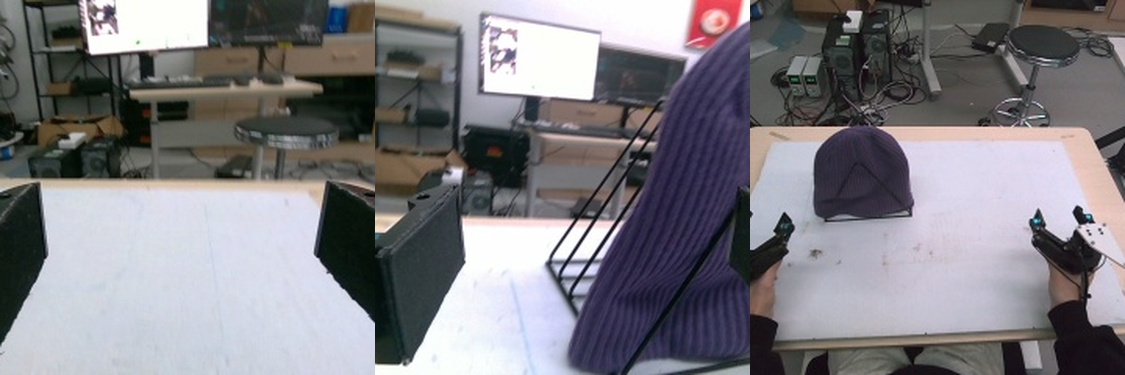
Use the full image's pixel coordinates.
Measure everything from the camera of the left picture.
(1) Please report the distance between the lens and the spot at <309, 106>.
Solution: 2.60 metres
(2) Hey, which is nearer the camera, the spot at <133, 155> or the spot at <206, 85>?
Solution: The spot at <206, 85>
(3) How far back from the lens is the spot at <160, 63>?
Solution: 3.05 metres
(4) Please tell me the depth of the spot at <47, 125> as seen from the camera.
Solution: 2.57 metres
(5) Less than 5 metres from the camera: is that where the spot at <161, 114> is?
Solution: Yes
